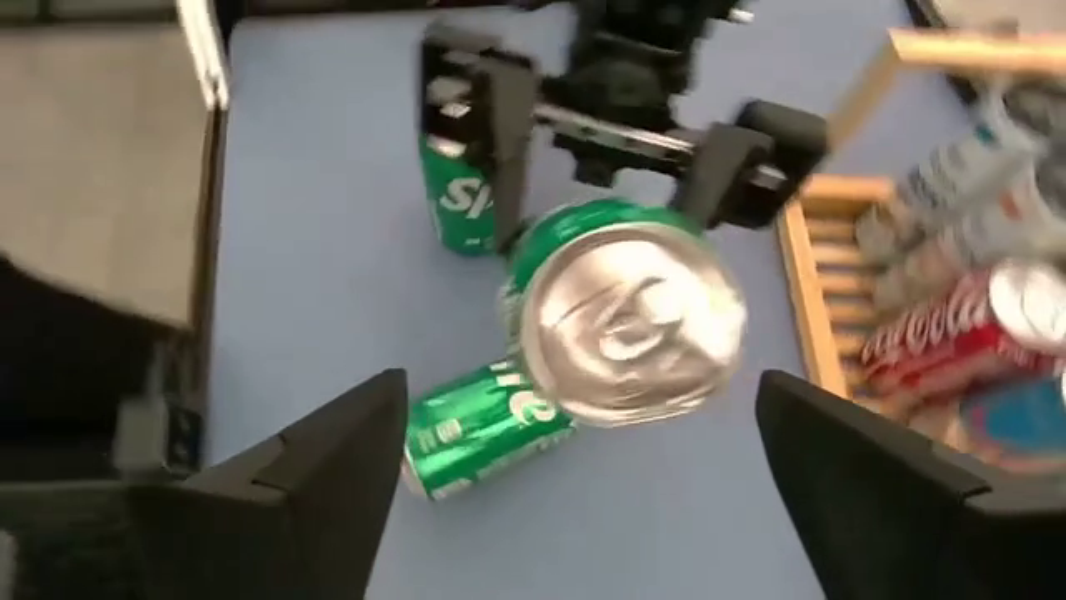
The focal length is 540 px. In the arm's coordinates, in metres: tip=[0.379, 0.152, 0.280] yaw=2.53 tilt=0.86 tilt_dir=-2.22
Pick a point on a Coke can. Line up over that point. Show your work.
Coke can: pixel (983, 334)
Where the gripper would land: (535, 531)
Offset right in the picture ≈ 0.258 m
Offset up in the picture ≈ 0.098 m
Picture right, in the arm's axes = (cos(yaw), sin(yaw)) = (cos(2.53), sin(2.53)) = (-0.819, 0.574)
Picture up, in the arm's axes = (-sin(yaw), cos(yaw)) = (-0.574, -0.819)
Move = offset right × picture right + offset up × picture up = 0.258 × (-0.819, 0.574) + 0.098 × (-0.574, -0.819) = (-0.268, 0.068) m
Target = tip + move = (0.379, 0.152) + (-0.268, 0.068) = (0.111, 0.220) m
Length of the move = √((-0.268)² + 0.068²) = 0.276 m
Lined up before moving (within 0.02 m)? 0.276 ≥ 0.02, so no
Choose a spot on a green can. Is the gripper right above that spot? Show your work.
Green can: pixel (457, 184)
Where the gripper would land: (535, 531)
Offset right in the picture ≈ -0.055 m
Offset up in the picture ≈ 0.195 m
Picture right, in the arm's axes = (cos(yaw), sin(yaw)) = (cos(2.53), sin(2.53)) = (-0.819, 0.574)
Picture up, in the arm's axes = (-sin(yaw), cos(yaw)) = (-0.574, -0.819)
Move = offset right × picture right + offset up × picture up = -0.055 × (-0.819, 0.574) + 0.195 × (-0.574, -0.819) = (-0.067, -0.191) m
Target = tip + move = (0.379, 0.152) + (-0.067, -0.191) = (0.312, -0.039) m
Length of the move = √((-0.067)² + (-0.191)²) = 0.202 m
Lined up (within 0.02 m)? 0.202 ≥ 0.02, so no
